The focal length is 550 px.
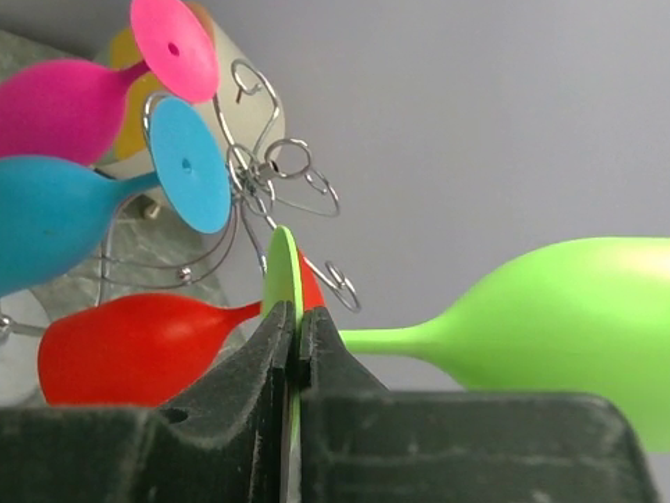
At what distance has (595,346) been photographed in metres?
0.17

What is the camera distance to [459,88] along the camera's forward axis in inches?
29.31

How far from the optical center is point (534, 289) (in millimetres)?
183

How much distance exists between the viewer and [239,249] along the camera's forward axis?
2.939 feet

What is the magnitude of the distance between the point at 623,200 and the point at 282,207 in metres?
0.47

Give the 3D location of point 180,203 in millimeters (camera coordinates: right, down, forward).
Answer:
(-77, -24, 270)

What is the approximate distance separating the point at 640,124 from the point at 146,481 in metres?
0.77

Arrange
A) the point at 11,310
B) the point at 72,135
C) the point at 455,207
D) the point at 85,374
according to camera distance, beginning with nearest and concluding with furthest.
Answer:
the point at 85,374, the point at 72,135, the point at 11,310, the point at 455,207

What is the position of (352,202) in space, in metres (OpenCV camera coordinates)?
(0.026, -0.074, 0.818)

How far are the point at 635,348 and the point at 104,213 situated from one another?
26.8cm

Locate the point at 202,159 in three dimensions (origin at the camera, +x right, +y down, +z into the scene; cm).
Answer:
(-7.5, -5.2, 30.7)

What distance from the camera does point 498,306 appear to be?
184 mm

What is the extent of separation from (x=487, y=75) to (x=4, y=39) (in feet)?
2.10

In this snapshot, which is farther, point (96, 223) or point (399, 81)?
point (399, 81)

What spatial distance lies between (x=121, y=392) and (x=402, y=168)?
1.807 feet

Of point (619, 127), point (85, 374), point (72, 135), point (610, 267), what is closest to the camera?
point (610, 267)

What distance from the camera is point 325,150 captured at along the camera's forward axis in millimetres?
826

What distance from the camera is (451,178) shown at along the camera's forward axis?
2.502 ft

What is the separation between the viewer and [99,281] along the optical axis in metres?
0.66

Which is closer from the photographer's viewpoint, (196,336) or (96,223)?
(96,223)

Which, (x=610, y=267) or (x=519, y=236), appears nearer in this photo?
(x=610, y=267)

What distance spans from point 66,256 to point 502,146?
1.921 ft

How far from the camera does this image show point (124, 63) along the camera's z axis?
2.276ft
